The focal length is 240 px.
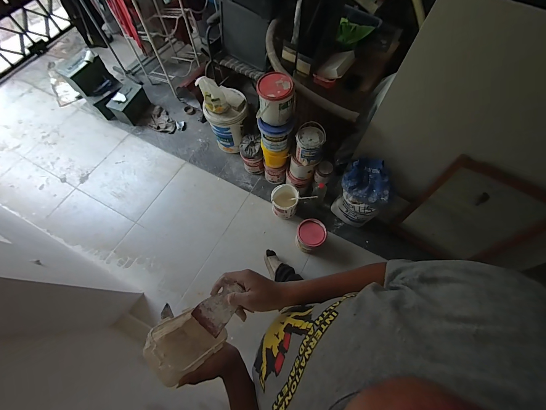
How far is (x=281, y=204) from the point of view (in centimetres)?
162.5

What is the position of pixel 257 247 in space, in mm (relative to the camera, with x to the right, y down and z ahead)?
(-108, 293, 1619)

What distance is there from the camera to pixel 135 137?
1.972 meters

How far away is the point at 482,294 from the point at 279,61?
1.403 meters

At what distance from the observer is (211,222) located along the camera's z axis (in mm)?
1680

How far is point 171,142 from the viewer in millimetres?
1971

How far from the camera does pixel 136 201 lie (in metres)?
1.746

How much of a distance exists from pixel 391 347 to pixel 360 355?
3.2 cm

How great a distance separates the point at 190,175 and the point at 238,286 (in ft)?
5.091

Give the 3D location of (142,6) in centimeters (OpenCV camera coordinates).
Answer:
(-104.8, -158.9, 190.3)

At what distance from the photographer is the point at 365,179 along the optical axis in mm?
1338

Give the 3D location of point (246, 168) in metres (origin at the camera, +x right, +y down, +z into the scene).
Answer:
(-0.208, -0.286, 1.866)

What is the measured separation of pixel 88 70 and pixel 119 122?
0.402 metres

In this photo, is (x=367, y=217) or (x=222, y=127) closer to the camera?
(x=367, y=217)

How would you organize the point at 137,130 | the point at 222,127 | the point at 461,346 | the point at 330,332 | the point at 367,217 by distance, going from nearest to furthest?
1. the point at 461,346
2. the point at 330,332
3. the point at 367,217
4. the point at 222,127
5. the point at 137,130

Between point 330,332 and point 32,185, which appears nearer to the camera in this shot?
point 330,332

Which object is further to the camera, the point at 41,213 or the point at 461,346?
the point at 41,213

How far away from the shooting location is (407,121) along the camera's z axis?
47.73 inches

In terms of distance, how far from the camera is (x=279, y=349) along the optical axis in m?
0.377

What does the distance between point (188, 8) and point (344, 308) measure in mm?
2772

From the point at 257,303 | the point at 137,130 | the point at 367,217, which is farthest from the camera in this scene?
the point at 137,130

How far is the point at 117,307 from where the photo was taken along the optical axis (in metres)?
1.316

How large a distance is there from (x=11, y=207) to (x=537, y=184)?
323.8cm
